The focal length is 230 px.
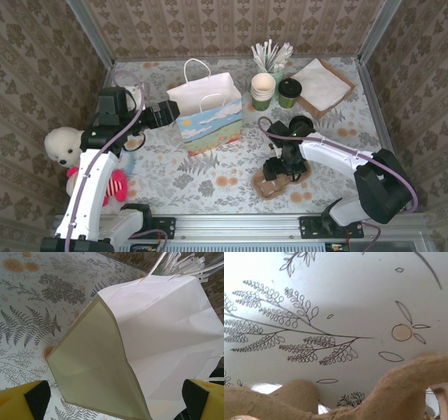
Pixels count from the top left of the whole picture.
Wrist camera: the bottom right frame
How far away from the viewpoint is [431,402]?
0.104 m

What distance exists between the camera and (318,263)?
94mm

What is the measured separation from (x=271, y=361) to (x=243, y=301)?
0.030 meters

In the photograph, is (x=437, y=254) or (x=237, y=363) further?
(x=237, y=363)

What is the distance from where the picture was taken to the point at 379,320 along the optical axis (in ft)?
0.316

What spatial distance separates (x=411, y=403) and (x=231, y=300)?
0.089 m

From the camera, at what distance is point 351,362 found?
106 mm

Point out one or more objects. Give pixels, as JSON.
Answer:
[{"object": "cup carrier", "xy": [367, 403]}]

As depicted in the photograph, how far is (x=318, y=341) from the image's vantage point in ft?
0.348

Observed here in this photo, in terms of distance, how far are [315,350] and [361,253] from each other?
4.7 centimetres

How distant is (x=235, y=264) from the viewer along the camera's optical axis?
10.1cm

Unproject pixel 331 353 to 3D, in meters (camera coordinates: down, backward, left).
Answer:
(0.008, -0.107, 0.002)

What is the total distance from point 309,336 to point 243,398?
0.122ft

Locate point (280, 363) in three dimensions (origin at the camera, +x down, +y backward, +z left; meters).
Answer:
(0.013, -0.115, 0.027)

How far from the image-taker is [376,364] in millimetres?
104

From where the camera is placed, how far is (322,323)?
0.336 ft

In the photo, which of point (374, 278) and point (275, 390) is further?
point (275, 390)

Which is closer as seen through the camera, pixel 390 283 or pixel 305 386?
pixel 390 283
